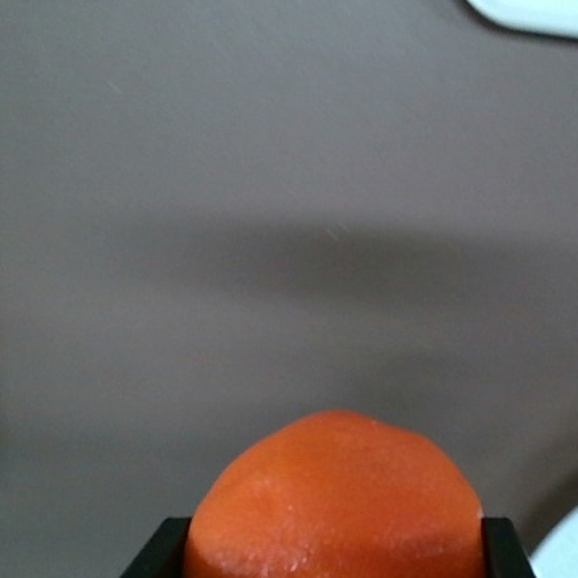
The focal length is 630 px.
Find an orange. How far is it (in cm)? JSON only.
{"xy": [336, 564], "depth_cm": 12.3}
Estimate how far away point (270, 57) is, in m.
0.257
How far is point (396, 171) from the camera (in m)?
0.274
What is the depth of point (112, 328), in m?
0.286
